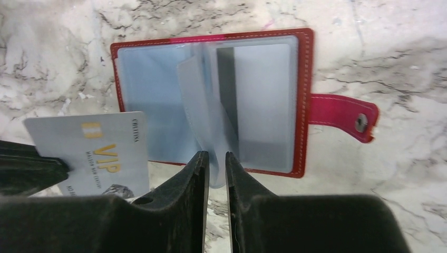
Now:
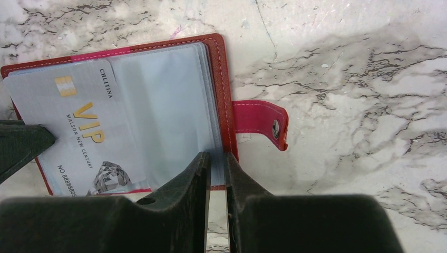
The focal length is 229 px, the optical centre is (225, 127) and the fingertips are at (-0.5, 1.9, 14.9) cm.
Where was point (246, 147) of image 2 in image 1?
[315, 139]
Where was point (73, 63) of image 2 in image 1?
[171, 45]
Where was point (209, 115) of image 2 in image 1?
[287, 104]
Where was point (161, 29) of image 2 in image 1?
[254, 21]
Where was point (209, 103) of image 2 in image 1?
[290, 92]
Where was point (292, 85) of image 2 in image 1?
[374, 84]
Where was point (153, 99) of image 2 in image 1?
[238, 83]
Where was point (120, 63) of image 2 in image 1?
[215, 48]
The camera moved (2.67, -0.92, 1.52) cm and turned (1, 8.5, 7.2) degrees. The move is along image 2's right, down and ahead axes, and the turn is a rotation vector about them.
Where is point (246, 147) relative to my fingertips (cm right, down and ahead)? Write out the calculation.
Match in image 1: (315, 139)
Lens distortion: small
Without the rotation = (315, 139) rotated by (-1, -8.5, -7.2) degrees = (279, 134)
Parallax in x = 279 - 246 = 33 px
Pixels from centre = 279 - 225 = 54 px
Depth = (focal length · move right - pixels from centre · move ahead) / parallax = (229 · 2.67 - 54 · 1.52) / 33 = (611.43 - 82.08) / 33 = 529.35 / 33 = 16.0 cm
Right of the camera = (x - centre x) · depth / focal length = (246 - 225) · 16.0 / 229 = 1.5 cm
Down from the camera = (y - centre y) · depth / focal length = (147 - 127) · 16.0 / 229 = 1.4 cm
Offset = (right, down, depth) - fingertips = (1.5, 1.4, 16.0) - (-0.5, 1.9, 14.9) = (2.0, -0.5, 1.1) cm
If I closed now, would that point be between the fingertips? maybe
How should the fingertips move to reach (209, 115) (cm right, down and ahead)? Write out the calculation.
Match in image 1: (287, 104)
Lens distortion: small
Without the rotation = (287, 104) rotated by (-1, -8.5, -7.2) degrees = (249, 103)
Parallax in x = 249 - 209 = 40 px
Pixels from centre = 249 - 225 = 24 px
Depth = (focal length · move right - pixels from centre · move ahead) / parallax = (229 · 2.67 - 24 · 1.52) / 40 = (611.43 - 36.48) / 40 = 574.95 / 40 = 14.4 cm
Right of the camera = (x - centre x) · depth / focal length = (209 - 225) · 14.4 / 229 = -1.0 cm
Down from the camera = (y - centre y) · depth / focal length = (115 - 127) · 14.4 / 229 = -0.8 cm
Offset = (right, down, depth) - fingertips = (-1.0, -0.8, 14.4) - (-0.5, 1.9, 14.9) = (-0.5, -2.7, -0.5) cm
If I closed now, would that point be between the fingertips? no
